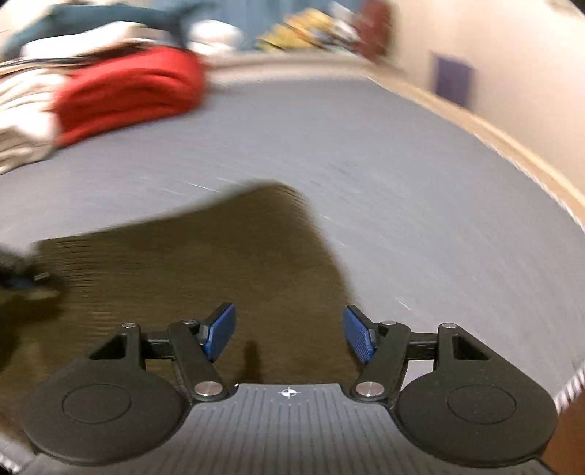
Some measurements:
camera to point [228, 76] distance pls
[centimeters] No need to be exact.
121 cm
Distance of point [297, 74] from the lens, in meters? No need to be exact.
1.23 m
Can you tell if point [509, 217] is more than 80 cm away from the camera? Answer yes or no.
no
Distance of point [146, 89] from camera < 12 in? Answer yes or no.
no
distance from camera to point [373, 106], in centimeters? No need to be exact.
87 cm
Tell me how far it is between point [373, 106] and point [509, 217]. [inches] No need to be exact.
26 in
